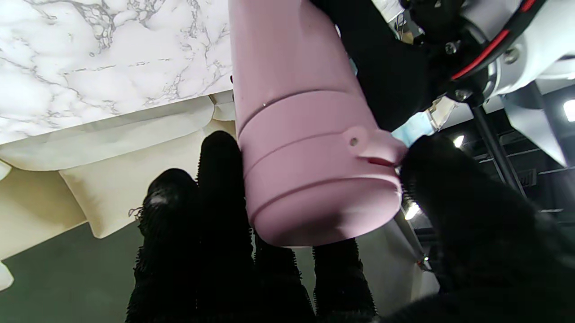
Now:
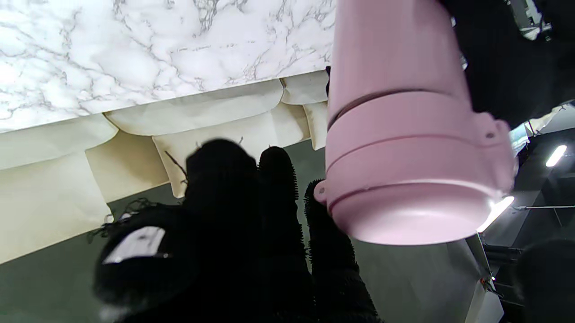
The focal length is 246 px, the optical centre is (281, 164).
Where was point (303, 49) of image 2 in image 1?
[226, 65]
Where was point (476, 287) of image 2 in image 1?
[414, 270]
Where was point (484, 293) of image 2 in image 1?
[421, 273]
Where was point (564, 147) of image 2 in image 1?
[462, 137]
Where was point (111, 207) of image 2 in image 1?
[8, 265]
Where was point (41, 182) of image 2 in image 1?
out of view
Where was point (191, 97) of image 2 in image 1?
[106, 121]
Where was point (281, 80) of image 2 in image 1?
[210, 97]
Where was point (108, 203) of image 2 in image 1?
[5, 260]
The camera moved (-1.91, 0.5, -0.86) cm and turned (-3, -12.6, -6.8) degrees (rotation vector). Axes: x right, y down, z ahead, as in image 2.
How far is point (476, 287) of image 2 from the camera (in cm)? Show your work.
Match in image 1: (414, 270)
Lens distortion: small
Without the rotation = (414, 270) rotated by (3, 12.6, 6.8) degrees = (474, 290)
Disparity in y = 290 - 287 = 3 px, too small to triangulate
Estimated depth ≈ 114.6 cm
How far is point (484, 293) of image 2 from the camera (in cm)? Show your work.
Match in image 1: (421, 273)
Lens distortion: small
Without the rotation = (421, 273) rotated by (3, 12.6, 6.8) degrees = (483, 295)
Disparity in y = 295 - 293 = 2 px, too small to triangulate
Estimated depth ≈ 117.8 cm
